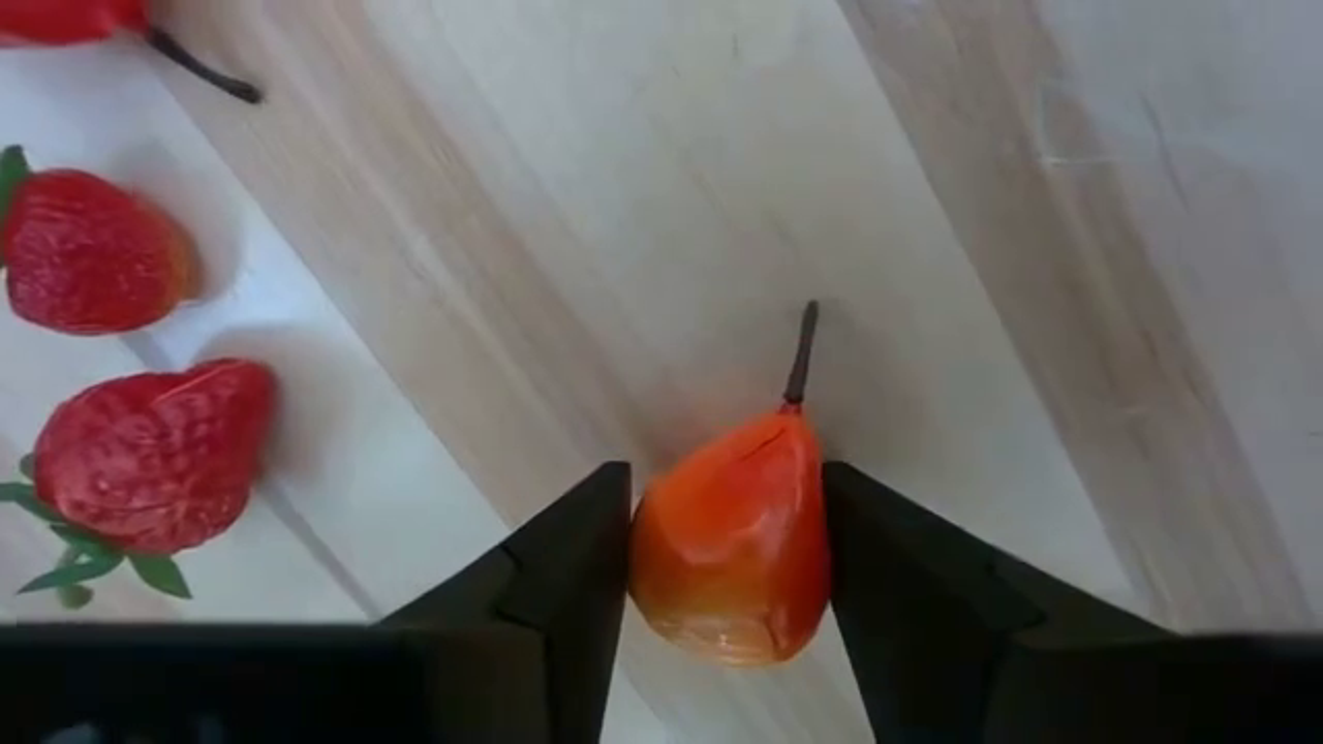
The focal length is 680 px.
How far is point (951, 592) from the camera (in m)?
0.065
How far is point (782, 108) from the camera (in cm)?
8.9
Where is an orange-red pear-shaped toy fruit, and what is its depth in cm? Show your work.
Position in the image: (730, 542)
Endpoints: (650, 483), (821, 483)
Size in pixels = 821 - 650 = 171 px
Real size: about 2.4 cm
Distance from the camera = focal length * real size / size in pixels = 680 * 2.4 / 171 = 9.5 cm
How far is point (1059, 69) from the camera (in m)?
0.081
